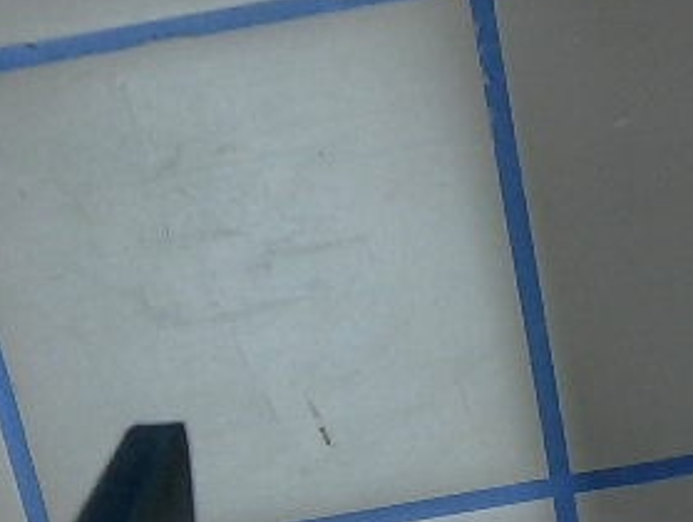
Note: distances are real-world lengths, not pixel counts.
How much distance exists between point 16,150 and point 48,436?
13.3 centimetres

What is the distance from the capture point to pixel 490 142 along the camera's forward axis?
49.2cm

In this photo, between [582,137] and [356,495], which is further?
[356,495]

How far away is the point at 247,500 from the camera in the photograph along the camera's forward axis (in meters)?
0.552

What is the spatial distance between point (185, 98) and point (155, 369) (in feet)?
0.407

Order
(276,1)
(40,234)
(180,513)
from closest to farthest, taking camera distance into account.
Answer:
(180,513) < (276,1) < (40,234)

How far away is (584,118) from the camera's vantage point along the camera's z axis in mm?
485

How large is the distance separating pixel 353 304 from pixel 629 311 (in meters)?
0.122

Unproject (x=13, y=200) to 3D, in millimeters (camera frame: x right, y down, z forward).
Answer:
(-143, -27, 517)

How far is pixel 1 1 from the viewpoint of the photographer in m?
0.491

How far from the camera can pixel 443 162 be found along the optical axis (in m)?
0.496

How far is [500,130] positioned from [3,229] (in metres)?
0.220

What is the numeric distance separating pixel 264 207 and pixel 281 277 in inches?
1.27

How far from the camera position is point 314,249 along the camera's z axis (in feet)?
1.683

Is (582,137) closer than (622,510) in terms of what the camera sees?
Yes

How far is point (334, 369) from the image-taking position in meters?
0.529

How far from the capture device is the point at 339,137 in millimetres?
497

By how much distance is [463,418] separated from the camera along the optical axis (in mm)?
531

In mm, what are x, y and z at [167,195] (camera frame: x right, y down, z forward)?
(-77, -29, 511)

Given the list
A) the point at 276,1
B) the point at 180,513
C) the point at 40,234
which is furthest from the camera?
the point at 40,234

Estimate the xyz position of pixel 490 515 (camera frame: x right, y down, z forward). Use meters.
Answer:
(0.067, 0.117, 0.545)

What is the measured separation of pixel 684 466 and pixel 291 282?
7.79 inches
